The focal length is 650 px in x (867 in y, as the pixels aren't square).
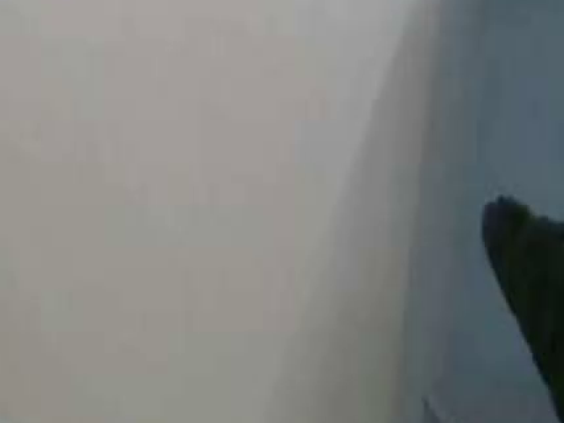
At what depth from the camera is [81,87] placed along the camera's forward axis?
73.7cm

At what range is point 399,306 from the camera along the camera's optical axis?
0.818m

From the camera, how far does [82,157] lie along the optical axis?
0.756 meters

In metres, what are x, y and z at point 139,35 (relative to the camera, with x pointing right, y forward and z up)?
(-0.166, 0.729, 0.154)

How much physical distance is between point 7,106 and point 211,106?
0.249m

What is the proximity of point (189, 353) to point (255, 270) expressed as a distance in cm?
12.0

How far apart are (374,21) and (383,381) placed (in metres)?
0.333

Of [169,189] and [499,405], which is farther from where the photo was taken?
[169,189]

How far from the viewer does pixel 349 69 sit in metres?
0.752

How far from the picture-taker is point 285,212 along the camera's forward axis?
78.5 cm

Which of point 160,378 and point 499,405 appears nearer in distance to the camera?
point 499,405

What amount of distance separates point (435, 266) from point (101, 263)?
39.2 centimetres

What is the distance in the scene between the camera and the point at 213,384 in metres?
0.832

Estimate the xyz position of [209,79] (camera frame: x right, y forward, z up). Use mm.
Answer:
(-86, 745, 115)

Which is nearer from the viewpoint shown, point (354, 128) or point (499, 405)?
point (499, 405)

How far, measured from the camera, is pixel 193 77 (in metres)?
0.744

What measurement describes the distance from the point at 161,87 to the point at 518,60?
14.55 inches

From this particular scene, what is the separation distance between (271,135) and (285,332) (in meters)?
0.190

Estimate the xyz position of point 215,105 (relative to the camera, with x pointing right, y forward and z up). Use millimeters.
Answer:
(-79, 752, 94)

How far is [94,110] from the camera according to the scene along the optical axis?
744 millimetres

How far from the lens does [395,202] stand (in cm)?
79.0
